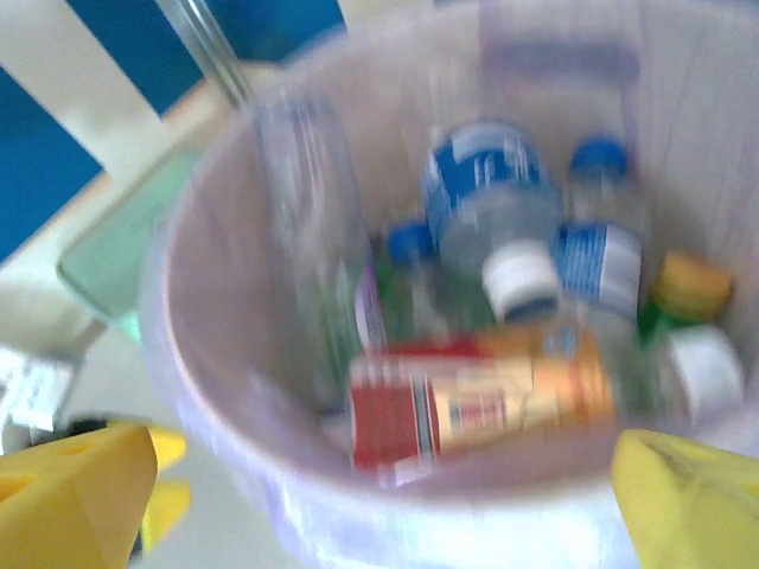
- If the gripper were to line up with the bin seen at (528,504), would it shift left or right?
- Hmm, right.
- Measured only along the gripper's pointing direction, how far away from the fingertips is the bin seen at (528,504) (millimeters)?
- It's 12mm.
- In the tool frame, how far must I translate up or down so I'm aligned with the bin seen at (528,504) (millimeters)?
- You'd move 31mm down.
